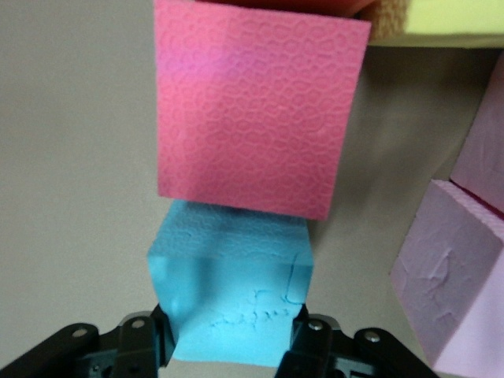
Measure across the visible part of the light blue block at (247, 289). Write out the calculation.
Physical size ~ 5.9 cm
Edge pixels: (151, 276), (306, 298)
Size in pixels = sqrt((306 - 151)**2 + (298 - 276)**2) = 157 px
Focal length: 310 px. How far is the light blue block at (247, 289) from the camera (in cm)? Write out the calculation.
Distance = focal length * physical size / size in pixels = 310 * 5.9 / 157 = 11.6 cm
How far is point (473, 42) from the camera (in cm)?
10.0
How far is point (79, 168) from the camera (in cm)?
16.9
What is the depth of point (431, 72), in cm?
13.4
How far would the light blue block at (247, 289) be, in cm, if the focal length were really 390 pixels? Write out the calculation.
Distance = focal length * physical size / size in pixels = 390 * 5.9 / 157 = 14.7 cm
